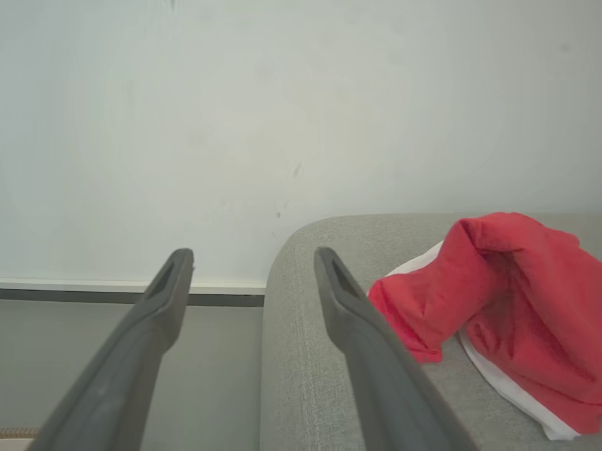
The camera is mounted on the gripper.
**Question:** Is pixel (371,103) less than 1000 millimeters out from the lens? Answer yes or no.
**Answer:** yes

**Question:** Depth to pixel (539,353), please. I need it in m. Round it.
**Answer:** 0.19 meters

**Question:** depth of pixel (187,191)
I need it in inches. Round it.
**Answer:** 22 inches

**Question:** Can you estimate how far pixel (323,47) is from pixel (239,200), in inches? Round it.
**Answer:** 11 inches

